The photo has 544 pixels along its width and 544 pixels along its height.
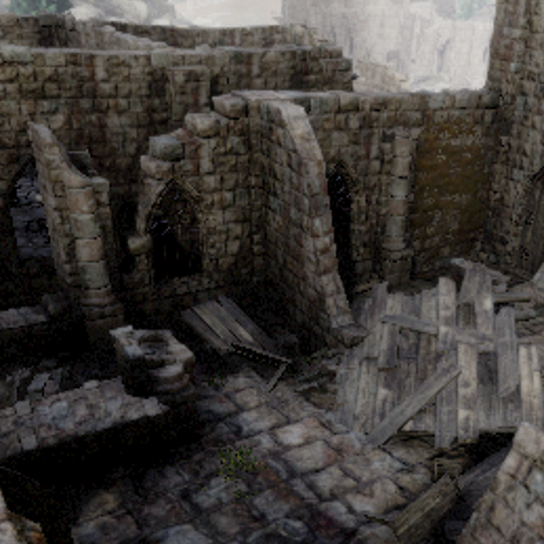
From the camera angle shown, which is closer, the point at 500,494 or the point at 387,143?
the point at 500,494

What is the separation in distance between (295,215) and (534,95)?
410 inches

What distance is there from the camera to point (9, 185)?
21203 millimetres

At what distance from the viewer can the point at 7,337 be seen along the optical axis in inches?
731

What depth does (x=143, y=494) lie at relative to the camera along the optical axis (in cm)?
1340

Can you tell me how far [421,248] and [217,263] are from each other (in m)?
7.98

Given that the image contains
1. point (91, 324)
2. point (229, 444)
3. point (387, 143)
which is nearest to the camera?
point (229, 444)

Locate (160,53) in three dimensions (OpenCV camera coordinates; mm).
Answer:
(-3035, -6118, 22230)

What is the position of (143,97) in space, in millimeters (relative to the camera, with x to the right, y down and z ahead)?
(-3622, -4949, 22527)

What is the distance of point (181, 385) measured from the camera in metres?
14.7

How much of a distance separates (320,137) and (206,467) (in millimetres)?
11050

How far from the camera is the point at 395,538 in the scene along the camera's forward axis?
1192cm

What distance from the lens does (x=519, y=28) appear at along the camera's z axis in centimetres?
2328

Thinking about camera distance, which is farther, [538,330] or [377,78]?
[377,78]

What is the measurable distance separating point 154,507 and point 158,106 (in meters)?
13.6

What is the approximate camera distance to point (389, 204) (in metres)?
22.8

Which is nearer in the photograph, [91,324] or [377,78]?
[91,324]

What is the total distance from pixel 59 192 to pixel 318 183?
6.29 metres

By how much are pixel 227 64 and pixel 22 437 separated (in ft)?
46.9

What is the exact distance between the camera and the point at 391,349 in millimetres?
17072

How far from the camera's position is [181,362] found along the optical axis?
49.2 ft

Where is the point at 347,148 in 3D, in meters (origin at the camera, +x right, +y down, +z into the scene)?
(2.45, -3.65, 21.77)

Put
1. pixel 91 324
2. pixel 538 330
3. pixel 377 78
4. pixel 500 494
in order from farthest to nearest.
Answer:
pixel 377 78 → pixel 538 330 → pixel 91 324 → pixel 500 494
